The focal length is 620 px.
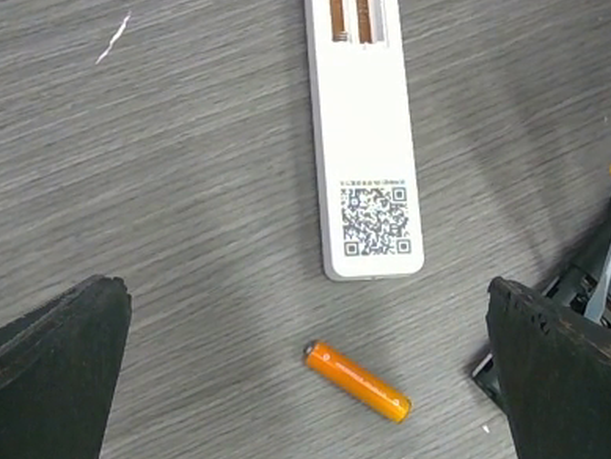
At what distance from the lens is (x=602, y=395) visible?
9.1cm

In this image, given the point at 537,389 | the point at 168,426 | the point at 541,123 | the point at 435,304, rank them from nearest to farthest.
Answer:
the point at 537,389 < the point at 168,426 < the point at 435,304 < the point at 541,123

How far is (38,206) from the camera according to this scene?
233mm

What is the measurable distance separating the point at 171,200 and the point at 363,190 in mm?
74

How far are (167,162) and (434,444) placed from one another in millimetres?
149

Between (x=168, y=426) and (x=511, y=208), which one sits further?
(x=511, y=208)

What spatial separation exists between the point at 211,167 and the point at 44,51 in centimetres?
8.0

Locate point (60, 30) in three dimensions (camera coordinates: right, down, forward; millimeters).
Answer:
(-98, -79, 246)

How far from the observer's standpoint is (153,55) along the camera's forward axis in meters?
0.249

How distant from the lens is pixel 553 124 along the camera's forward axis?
10.46 inches

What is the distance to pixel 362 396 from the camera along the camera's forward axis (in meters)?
0.227

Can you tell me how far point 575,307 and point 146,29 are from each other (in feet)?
0.672

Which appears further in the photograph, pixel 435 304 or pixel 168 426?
pixel 435 304

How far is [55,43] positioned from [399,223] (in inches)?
6.03

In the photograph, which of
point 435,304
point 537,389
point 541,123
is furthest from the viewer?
point 541,123

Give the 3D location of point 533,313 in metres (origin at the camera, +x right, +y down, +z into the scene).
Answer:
(0.044, 0.016, 0.119)

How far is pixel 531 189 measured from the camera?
10.19 inches

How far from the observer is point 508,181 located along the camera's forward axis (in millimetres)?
258

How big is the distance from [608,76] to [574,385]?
0.219m

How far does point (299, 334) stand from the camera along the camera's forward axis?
23.6 centimetres

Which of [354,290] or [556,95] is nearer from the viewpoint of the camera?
[354,290]

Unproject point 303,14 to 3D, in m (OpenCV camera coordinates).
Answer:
(-0.001, -0.091, 0.260)

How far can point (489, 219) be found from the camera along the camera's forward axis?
254 mm
